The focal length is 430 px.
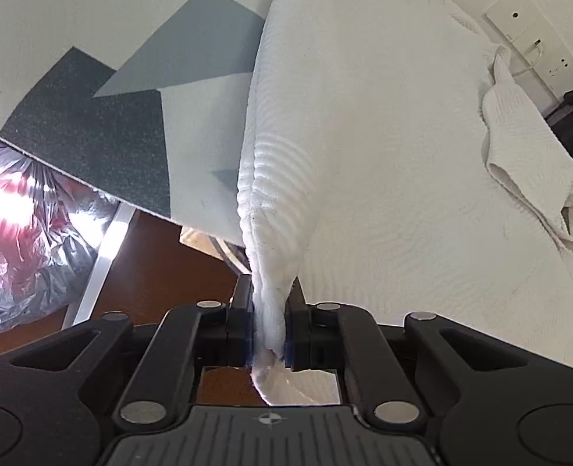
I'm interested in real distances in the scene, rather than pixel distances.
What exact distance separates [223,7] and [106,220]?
0.54 m

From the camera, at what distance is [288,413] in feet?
0.21

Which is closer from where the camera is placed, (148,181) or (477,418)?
(477,418)

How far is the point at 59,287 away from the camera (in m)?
0.69

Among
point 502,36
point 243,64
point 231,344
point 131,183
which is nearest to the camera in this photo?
point 231,344

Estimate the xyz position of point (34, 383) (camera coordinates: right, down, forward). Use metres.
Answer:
(-0.043, 0.028, 0.063)

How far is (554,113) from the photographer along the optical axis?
2.695 feet

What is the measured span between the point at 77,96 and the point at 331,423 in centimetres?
18.7

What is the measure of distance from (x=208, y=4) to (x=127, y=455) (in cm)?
30.0

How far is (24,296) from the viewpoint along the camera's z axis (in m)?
0.61

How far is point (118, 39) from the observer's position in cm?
21.4

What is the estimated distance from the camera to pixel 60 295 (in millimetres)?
698

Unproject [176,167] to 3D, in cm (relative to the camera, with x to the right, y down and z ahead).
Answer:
(-5.2, -3.1, 20.0)

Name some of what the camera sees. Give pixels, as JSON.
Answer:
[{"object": "white ribbed knit garment", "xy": [383, 148]}]

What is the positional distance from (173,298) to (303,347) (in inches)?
32.49

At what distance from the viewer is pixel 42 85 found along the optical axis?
6.82 inches

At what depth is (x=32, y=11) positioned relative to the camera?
179mm

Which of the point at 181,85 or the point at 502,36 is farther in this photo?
the point at 502,36
